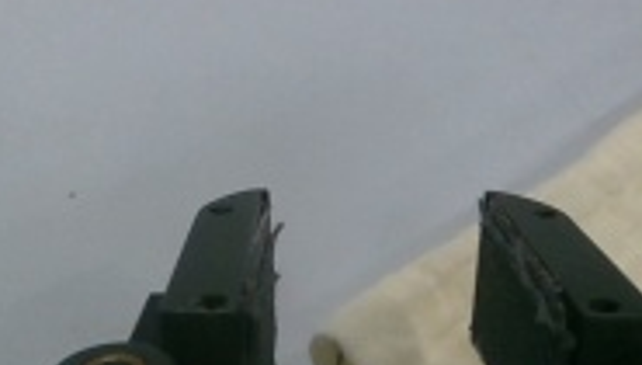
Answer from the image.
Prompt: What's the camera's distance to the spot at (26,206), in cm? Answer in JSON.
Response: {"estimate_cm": 14.1}

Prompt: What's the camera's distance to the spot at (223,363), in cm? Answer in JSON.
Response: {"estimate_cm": 7.7}

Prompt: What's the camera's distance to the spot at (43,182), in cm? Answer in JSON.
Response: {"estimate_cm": 14.6}

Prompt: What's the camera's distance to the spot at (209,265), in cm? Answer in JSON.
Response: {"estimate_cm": 8.7}

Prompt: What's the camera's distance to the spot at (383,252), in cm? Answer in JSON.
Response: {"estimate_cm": 14.1}

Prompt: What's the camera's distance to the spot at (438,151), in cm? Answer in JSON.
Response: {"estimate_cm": 15.8}

